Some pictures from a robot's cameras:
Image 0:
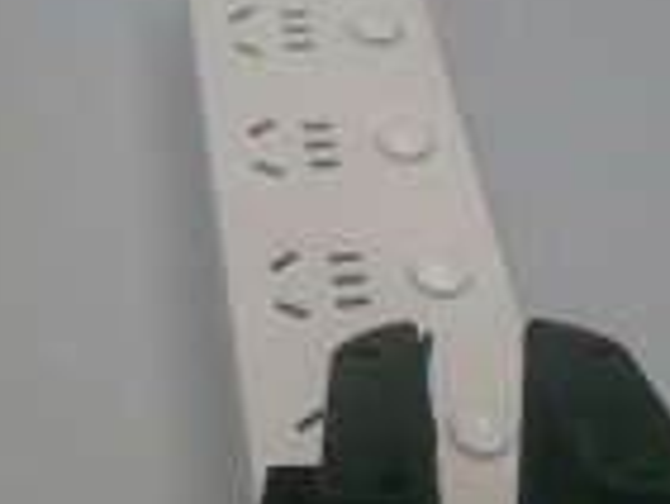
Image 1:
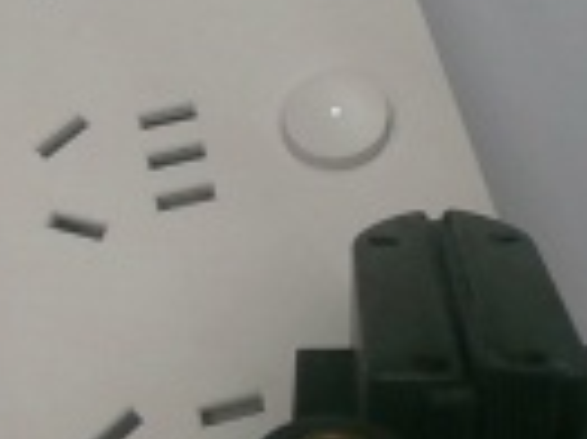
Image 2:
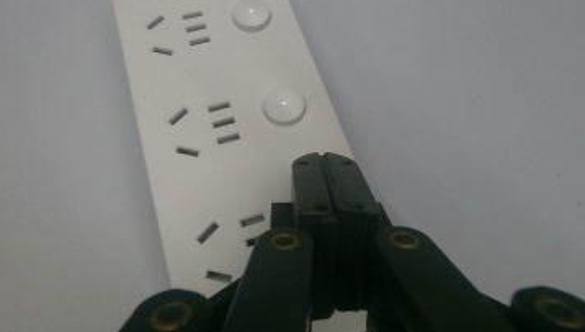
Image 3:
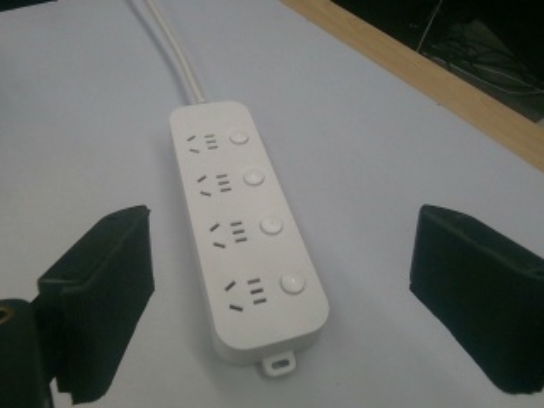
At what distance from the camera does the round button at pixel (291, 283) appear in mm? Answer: About 219 mm from the camera.
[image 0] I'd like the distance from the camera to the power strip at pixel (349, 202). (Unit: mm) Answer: Its depth is about 255 mm.
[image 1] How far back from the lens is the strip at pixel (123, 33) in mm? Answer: Roughly 139 mm from the viewpoint.
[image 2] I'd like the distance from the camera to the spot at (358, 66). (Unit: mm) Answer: I'd say 171 mm.
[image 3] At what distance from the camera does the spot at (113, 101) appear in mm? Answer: That's 339 mm.
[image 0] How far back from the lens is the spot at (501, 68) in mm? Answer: Maybe 336 mm.
